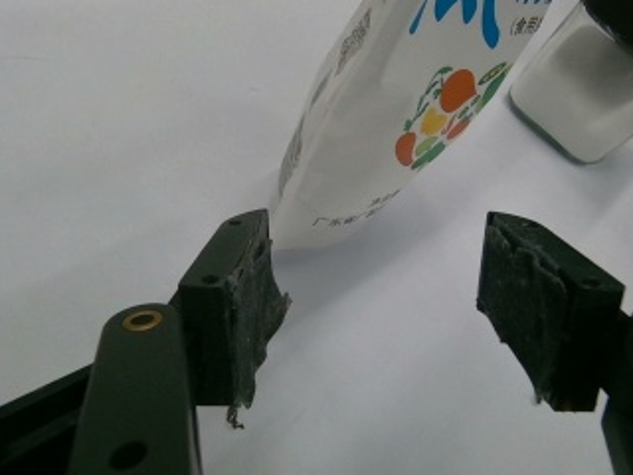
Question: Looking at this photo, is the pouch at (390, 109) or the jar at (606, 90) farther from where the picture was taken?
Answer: The jar

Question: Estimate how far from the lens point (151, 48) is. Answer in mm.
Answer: 206mm

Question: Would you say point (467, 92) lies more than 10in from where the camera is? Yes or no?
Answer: No

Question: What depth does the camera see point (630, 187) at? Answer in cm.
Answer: 25.8cm

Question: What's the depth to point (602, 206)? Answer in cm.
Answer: 24.0cm

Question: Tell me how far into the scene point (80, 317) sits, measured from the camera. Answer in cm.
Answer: 13.6cm

